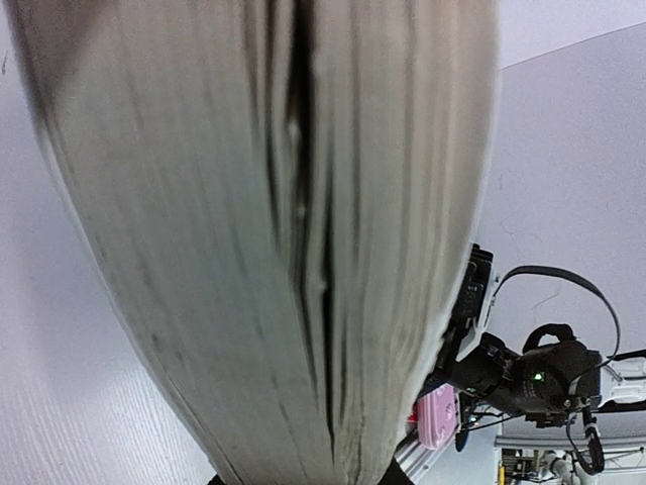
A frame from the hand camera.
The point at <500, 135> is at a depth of 81.1 cm.
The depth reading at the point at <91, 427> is 20.3 cm.
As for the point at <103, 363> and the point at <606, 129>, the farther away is the point at <606, 129>.
